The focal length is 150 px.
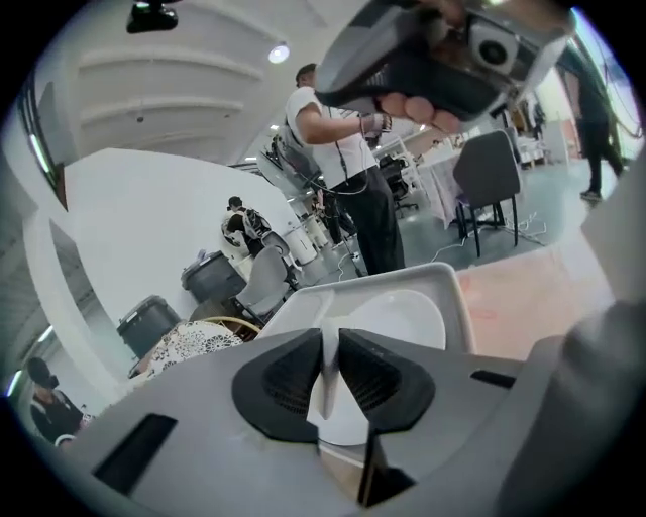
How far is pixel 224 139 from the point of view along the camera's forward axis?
477.0 cm

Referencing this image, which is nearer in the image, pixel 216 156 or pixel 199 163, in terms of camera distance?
pixel 199 163

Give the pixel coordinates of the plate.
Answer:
(404, 315)

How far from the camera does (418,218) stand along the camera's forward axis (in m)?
1.965

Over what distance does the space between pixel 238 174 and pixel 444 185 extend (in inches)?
132.81

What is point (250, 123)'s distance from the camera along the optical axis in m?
4.591

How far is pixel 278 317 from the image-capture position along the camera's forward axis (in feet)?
0.910

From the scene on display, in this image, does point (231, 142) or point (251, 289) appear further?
point (231, 142)

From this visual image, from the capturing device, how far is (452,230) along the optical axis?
125.9cm

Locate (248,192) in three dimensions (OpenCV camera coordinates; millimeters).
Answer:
(-1541, -1289, 2737)

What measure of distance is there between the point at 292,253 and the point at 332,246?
2.746 feet

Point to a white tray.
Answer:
(457, 294)

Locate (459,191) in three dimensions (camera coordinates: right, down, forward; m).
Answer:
(1.004, -0.489, 0.871)

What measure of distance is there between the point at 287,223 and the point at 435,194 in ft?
9.677

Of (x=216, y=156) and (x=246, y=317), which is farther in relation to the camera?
(x=216, y=156)

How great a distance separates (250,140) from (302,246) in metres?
6.141

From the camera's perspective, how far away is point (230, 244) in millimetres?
2227

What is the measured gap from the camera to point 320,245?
11.688 ft

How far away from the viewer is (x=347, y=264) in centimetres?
202.5
